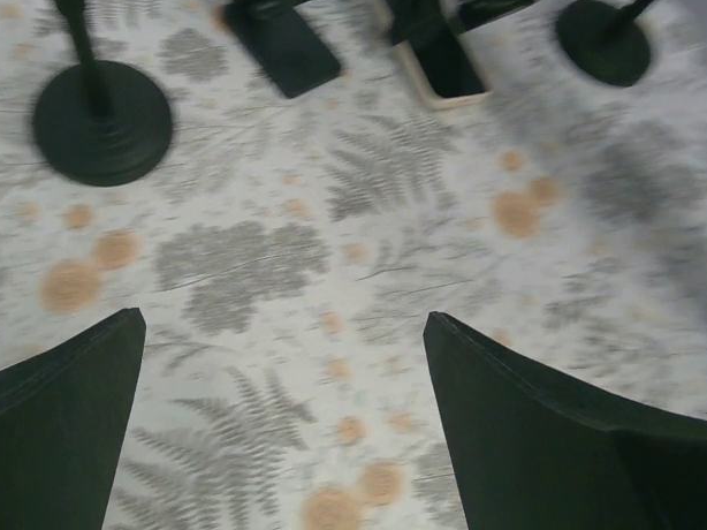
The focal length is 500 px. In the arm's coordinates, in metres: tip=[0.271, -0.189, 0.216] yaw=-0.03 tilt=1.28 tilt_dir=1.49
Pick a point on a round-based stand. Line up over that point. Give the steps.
Round-based stand: pixel (103, 150)
Spot straight below the gripper: (242, 405)
Error right in the picture ≈ -0.116 m
Error up in the picture ≈ 0.183 m
Picture right, in the arm's axes = (cos(yaw), sin(yaw)) = (cos(-0.03), sin(-0.03)) = (1.000, -0.030)
Picture up, in the arm's axes = (-sin(yaw), cos(yaw)) = (0.030, 1.000)
Move = error right × picture right + error up × picture up = -0.116 × (1.000, -0.030) + 0.183 × (0.030, 1.000) = (-0.111, 0.186) m
Goal = tip + move = (0.271, -0.189) + (-0.111, 0.186) = (0.160, -0.003) m
Length of the move = √((-0.111)² + 0.186²) = 0.217 m
Lined up before moving (within 0.02 m)? 0.217 ≥ 0.02, so no
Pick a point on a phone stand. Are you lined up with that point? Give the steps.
Phone stand: pixel (299, 63)
Spot straight below the gripper: (242, 405)
Error right in the picture ≈ 0.038 m
Error up in the picture ≈ 0.297 m
Picture right, in the arm's axes = (cos(yaw), sin(yaw)) = (cos(-0.03), sin(-0.03)) = (1.000, -0.030)
Picture up, in the arm's axes = (-sin(yaw), cos(yaw)) = (0.030, 1.000)
Move = error right × picture right + error up × picture up = 0.038 × (1.000, -0.030) + 0.297 × (0.030, 1.000) = (0.047, 0.296) m
Goal = tip + move = (0.271, -0.189) + (0.047, 0.296) = (0.318, 0.107) m
Length of the move = √(0.047² + 0.296²) = 0.300 m
Lined up (within 0.02 m)? 0.300 ≥ 0.02, so no
